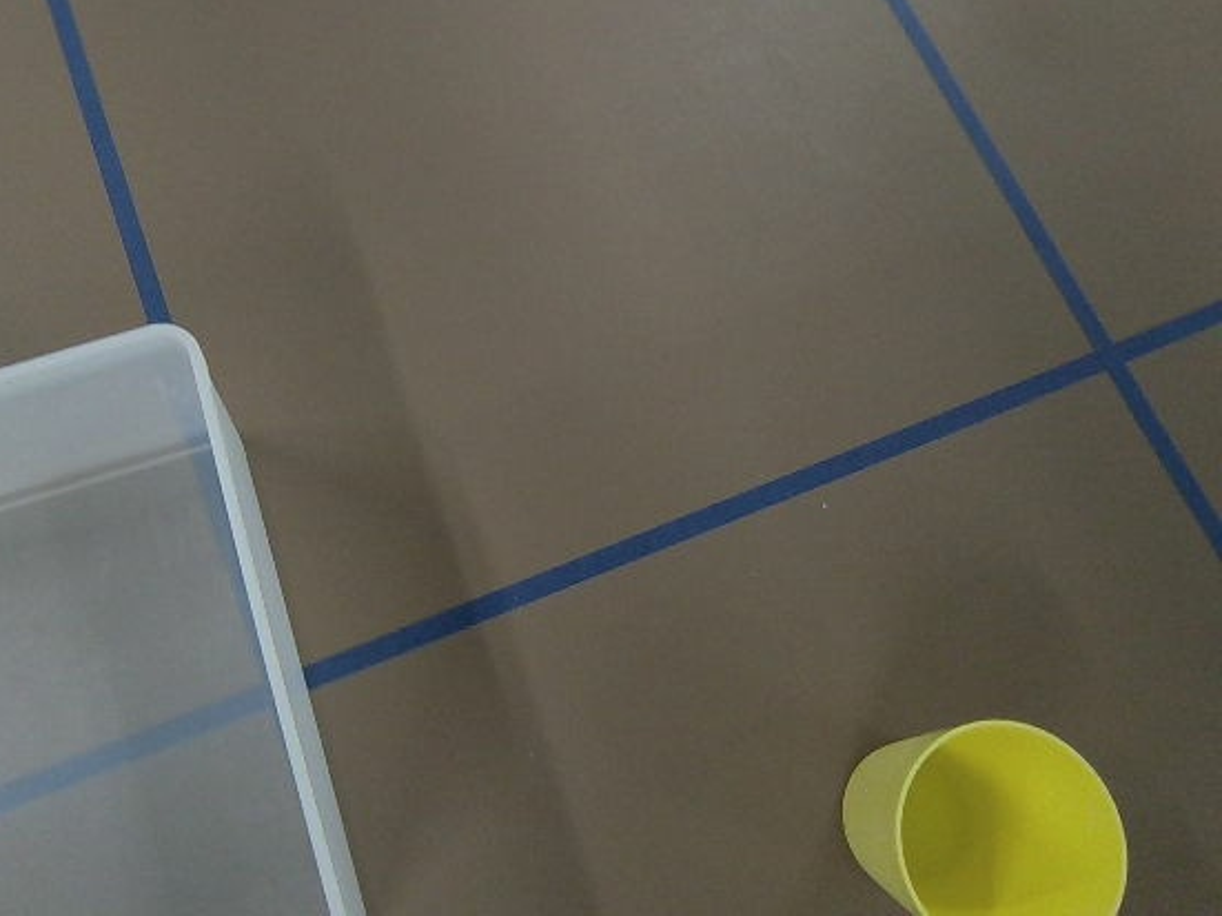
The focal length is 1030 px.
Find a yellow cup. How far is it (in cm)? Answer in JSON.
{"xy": [983, 817], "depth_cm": 40.6}
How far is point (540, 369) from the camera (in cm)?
46.2
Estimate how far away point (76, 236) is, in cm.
47.4
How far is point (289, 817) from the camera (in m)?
0.401
